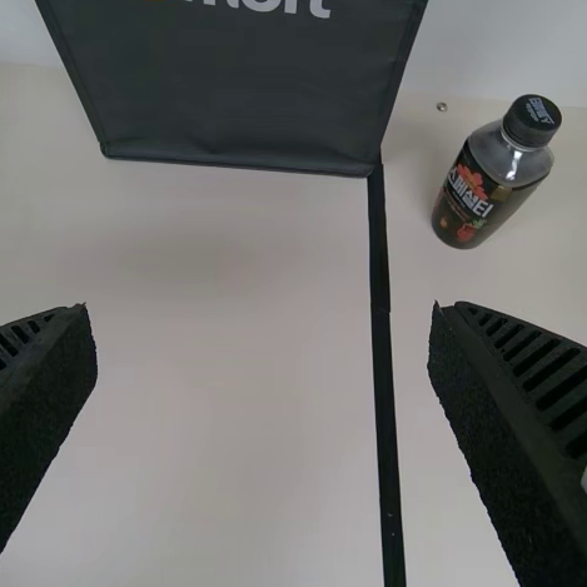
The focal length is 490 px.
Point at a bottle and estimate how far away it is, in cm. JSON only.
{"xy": [503, 160], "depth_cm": 39.5}
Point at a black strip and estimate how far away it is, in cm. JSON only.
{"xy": [378, 243], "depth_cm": 50.3}
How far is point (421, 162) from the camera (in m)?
0.55
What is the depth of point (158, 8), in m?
0.37
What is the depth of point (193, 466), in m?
0.40
